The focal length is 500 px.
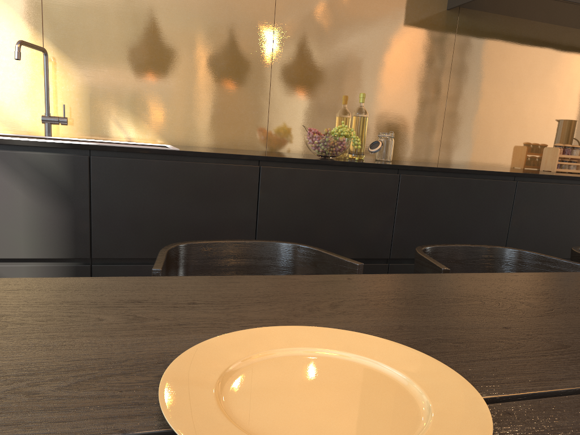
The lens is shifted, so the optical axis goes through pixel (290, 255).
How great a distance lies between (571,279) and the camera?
1.22 meters

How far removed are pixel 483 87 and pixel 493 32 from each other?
0.31 metres

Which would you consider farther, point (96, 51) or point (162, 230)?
point (96, 51)

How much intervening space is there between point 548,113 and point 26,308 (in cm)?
331

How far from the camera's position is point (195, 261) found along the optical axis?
1.36 m

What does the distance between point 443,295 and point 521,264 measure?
2.45 ft

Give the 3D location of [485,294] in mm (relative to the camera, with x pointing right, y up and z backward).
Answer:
(402, -81, -1029)

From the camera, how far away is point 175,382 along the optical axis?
1.79 feet

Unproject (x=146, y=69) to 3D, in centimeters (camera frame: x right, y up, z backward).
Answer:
(-69, 90, -242)

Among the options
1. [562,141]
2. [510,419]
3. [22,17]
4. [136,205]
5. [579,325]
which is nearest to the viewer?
[510,419]

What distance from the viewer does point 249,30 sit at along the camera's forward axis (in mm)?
2519

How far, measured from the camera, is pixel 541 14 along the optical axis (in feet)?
9.33

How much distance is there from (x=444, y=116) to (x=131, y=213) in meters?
1.97

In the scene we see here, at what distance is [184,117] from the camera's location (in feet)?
8.29

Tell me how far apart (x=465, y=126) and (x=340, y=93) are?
83 cm

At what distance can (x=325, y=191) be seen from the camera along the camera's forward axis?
2.09 m

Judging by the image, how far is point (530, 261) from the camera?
1588mm

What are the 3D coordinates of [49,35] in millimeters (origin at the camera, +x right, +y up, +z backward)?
(-1088, 992, -2267)

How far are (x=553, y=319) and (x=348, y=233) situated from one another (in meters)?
1.30

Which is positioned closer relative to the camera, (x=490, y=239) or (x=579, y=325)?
(x=579, y=325)

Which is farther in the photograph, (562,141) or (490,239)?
(562,141)

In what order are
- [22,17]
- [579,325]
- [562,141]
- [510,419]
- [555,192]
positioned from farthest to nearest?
[562,141] > [555,192] > [22,17] > [579,325] > [510,419]

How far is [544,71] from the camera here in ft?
10.1
